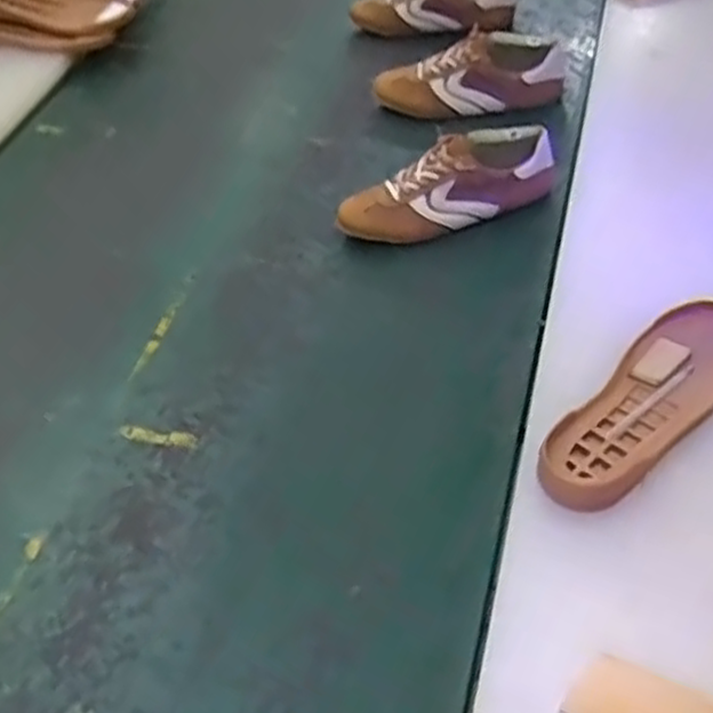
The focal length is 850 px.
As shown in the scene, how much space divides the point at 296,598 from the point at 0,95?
1.035 m

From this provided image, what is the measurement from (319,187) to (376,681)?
2.284ft

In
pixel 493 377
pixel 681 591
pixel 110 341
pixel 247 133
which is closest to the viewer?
pixel 681 591

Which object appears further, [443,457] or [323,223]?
[323,223]

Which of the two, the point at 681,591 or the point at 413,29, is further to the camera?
the point at 413,29

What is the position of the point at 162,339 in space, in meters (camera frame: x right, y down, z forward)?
(-0.226, -0.019, 0.991)

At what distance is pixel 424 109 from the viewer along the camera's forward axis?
1.259 metres

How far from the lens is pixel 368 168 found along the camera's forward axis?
1179 mm

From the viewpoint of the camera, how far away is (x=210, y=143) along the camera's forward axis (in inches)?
52.75

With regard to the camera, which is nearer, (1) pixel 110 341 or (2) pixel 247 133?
(1) pixel 110 341

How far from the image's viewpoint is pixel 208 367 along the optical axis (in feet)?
3.103

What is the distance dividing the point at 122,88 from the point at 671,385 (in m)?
1.024

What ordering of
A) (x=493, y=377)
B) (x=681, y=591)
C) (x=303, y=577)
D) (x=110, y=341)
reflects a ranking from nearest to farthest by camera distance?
(x=681, y=591) → (x=303, y=577) → (x=493, y=377) → (x=110, y=341)

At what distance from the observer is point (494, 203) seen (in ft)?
3.412

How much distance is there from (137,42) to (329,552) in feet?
3.751

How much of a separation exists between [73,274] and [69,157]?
0.381 meters

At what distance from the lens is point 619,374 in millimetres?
780

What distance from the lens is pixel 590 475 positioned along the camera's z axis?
0.704 m

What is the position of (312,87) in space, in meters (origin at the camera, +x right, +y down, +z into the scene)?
(-0.071, -0.433, 1.365)

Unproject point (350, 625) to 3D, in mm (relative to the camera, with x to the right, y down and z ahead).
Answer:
(-5, 223, 704)

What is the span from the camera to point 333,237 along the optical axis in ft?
3.593

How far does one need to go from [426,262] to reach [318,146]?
1.124ft

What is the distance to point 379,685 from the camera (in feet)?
2.189
